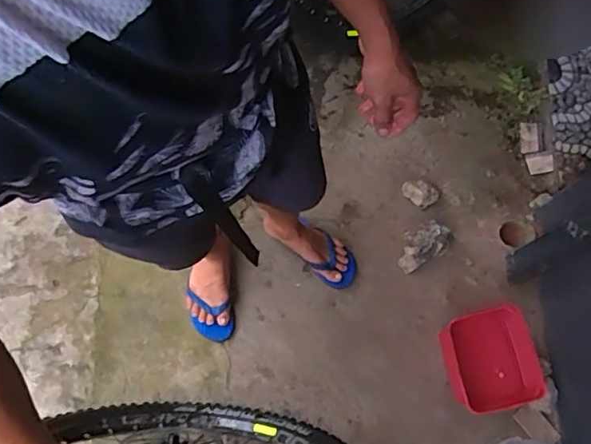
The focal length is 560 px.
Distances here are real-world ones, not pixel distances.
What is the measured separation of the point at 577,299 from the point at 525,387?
9.18 inches

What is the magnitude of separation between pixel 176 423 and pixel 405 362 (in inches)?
21.78

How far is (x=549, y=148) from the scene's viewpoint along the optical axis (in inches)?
58.15

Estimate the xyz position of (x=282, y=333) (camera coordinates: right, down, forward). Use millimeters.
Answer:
(-32, 270, 1359)

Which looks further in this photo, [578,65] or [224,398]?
[578,65]

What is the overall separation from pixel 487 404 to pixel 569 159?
661mm

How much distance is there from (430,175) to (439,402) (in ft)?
1.895

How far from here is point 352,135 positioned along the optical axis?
4.998 ft

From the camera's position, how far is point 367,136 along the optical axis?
1.499 meters

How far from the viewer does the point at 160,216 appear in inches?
24.87

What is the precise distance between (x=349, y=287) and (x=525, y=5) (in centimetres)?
96.4

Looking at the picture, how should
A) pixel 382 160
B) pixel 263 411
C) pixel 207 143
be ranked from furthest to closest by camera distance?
pixel 382 160
pixel 263 411
pixel 207 143

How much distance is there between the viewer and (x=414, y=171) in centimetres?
147.9

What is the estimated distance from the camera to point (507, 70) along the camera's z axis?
1.552m

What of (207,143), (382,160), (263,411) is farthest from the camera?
(382,160)

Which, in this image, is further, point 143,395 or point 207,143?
point 143,395

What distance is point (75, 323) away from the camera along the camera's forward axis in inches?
53.84

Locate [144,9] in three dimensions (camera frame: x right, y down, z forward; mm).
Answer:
(-69, -96, 253)

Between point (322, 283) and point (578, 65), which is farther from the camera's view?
point (578, 65)

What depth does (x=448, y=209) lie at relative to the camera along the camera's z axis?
1.486 metres

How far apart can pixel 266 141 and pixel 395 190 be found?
905 mm

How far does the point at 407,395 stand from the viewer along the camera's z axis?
133.9 cm

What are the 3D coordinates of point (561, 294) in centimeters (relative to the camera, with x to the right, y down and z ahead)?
(61.1, 16.6, 128.2)
